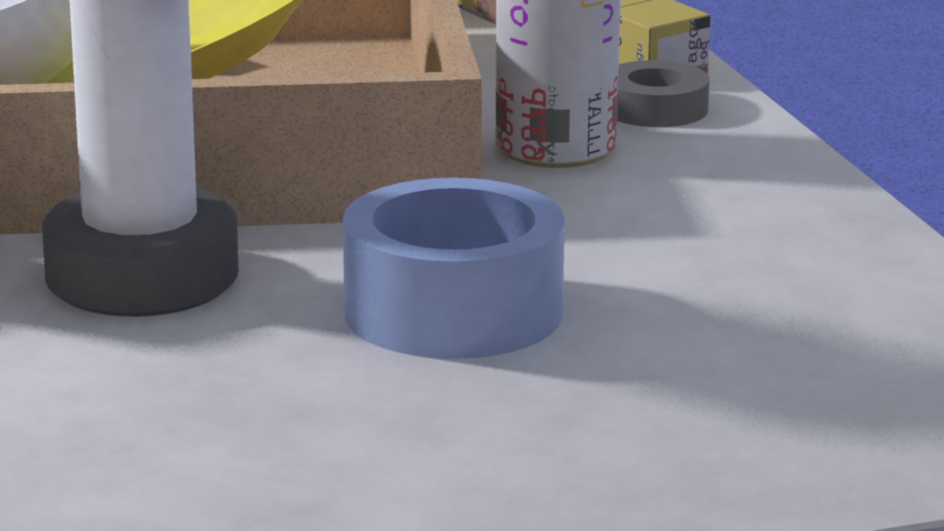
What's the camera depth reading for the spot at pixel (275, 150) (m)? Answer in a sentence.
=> The range from the camera to the spot at pixel (275, 150) is 1.4 meters.
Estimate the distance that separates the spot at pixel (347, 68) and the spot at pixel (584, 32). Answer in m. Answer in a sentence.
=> The 3D distance between the spot at pixel (347, 68) and the spot at pixel (584, 32) comes to 0.2 meters.
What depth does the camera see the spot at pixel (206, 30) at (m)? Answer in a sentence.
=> Seen from the camera, the spot at pixel (206, 30) lies at a depth of 1.5 meters.
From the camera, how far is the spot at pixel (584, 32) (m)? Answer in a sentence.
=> The distance from the camera to the spot at pixel (584, 32) is 1.4 meters.
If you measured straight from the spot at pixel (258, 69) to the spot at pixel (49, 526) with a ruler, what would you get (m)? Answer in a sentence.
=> From the spot at pixel (258, 69) to the spot at pixel (49, 526) it is 0.6 meters.
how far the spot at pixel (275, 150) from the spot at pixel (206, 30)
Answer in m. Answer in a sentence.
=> The direct distance between the spot at pixel (275, 150) and the spot at pixel (206, 30) works out to 0.2 meters.
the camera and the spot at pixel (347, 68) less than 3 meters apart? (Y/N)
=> Y.
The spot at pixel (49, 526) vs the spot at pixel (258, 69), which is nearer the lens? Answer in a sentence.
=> Weighing the spot at pixel (49, 526) against the spot at pixel (258, 69) for camera distance, the nearer is the spot at pixel (49, 526).
